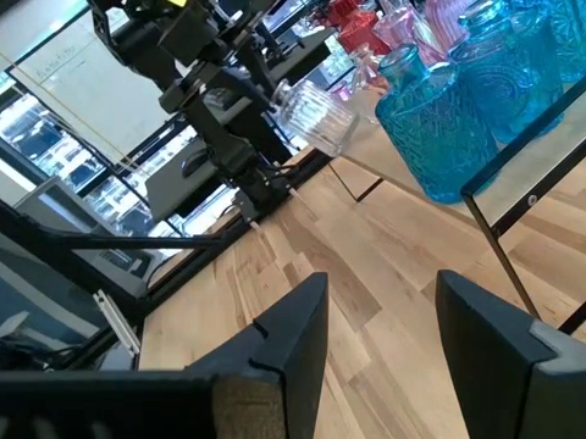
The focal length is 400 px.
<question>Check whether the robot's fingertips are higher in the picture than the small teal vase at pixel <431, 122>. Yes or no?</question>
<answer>no</answer>
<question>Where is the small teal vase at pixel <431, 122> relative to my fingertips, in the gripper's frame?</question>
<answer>right: 1.7 inches, up: 1.0 inches and forward: 6.5 inches</answer>
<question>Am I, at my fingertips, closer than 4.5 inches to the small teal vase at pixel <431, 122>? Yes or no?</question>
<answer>no</answer>
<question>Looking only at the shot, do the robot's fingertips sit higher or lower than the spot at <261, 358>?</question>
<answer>higher</answer>
